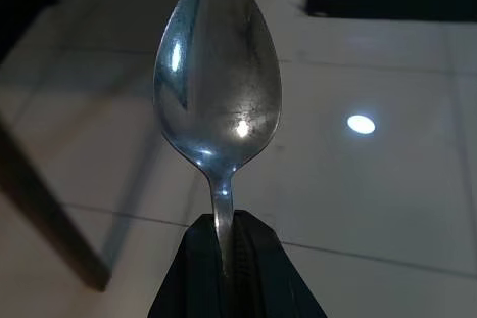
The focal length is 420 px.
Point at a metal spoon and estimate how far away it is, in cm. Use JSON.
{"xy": [219, 87], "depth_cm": 12.2}
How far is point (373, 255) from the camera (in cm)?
78.3
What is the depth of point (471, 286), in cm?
73.0
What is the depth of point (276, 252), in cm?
8.5
